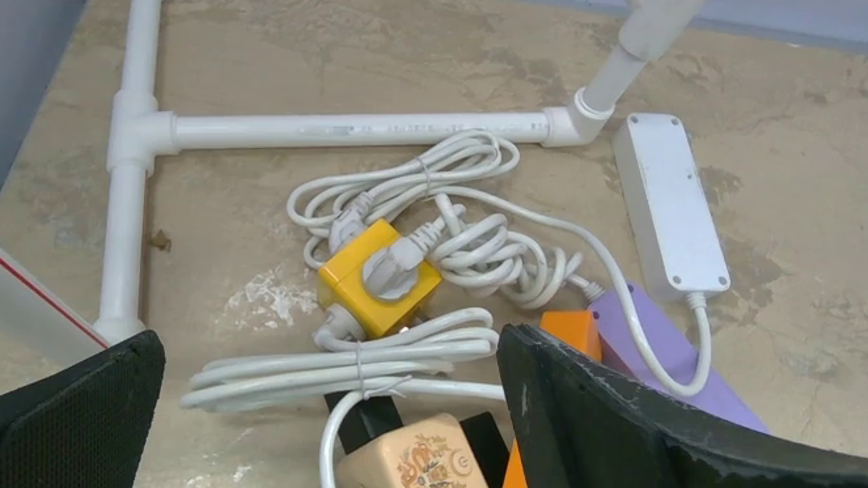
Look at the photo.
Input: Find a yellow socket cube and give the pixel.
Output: (358,262)
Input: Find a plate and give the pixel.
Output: not visible
